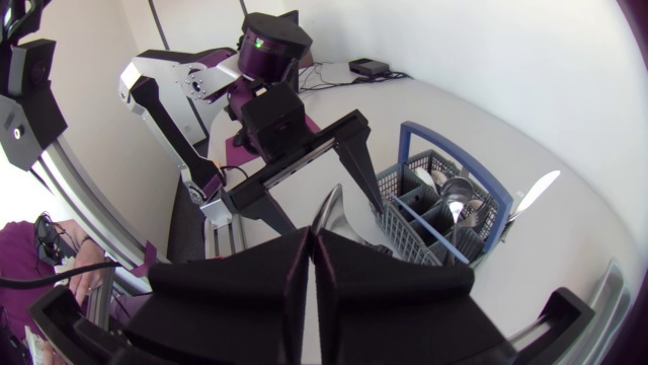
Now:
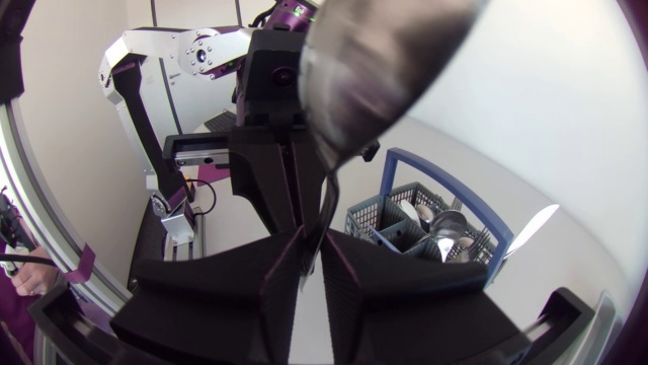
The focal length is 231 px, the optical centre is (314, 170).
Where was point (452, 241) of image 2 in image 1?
[461, 204]
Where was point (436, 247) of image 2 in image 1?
[449, 210]
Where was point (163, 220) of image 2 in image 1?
[201, 207]
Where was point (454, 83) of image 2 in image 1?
[462, 48]
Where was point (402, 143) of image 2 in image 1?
[418, 110]
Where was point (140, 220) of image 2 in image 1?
[170, 210]
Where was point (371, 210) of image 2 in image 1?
[391, 178]
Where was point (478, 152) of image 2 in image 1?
[491, 115]
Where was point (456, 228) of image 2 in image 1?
[463, 193]
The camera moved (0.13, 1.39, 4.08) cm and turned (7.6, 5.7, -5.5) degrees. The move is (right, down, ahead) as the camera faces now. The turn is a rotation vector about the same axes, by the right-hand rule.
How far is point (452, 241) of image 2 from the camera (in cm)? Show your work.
Match in image 1: (461, 204)
Lens distortion: too large to triangulate
Depth by eye ~ 21.6 cm
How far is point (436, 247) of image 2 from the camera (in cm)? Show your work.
Match in image 1: (449, 210)
Lens distortion: too large to triangulate
Depth by eye ~ 26.2 cm
